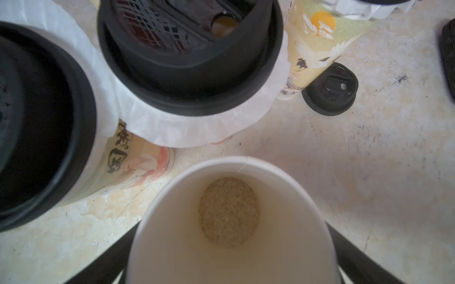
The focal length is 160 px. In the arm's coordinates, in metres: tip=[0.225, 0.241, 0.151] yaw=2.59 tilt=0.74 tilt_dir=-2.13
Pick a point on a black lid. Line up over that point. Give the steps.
Black lid: at (48, 122)
Where the gripper would land: (229, 204)
Offset right in the image ≈ -0.074 m
Offset up in the image ≈ 0.046 m
Image right, in the arm's axes = (cos(yaw), sin(yaw)) = (cos(2.59), sin(2.59)) = (-0.852, 0.524)
Image up, in the arm's axes = (-sin(yaw), cos(yaw)) = (-0.524, -0.852)
Move = offset right · image right + offset up · image up = -0.074 · (-0.852, 0.524) + 0.046 · (-0.524, -0.852) = (0.039, -0.078) m
Goal = tip + move = (0.225, 0.241) + (0.039, -0.078) = (0.264, 0.163) m
Length of the move = √(0.039² + (-0.078)²) = 0.087 m
Lined up before the move (within 0.02 m)? 0.087 ≥ 0.02, so no
